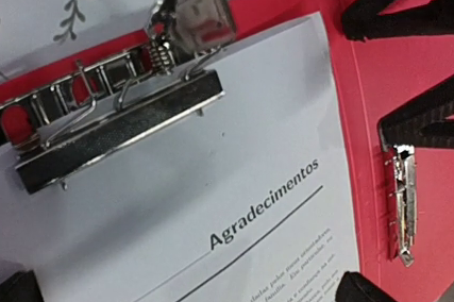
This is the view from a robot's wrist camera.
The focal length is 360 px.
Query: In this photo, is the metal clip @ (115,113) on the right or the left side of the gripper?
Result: Left.
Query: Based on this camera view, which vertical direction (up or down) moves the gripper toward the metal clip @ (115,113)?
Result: Up.
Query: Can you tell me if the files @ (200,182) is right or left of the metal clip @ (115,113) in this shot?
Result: Right.
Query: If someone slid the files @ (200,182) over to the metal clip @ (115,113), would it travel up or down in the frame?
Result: Up.
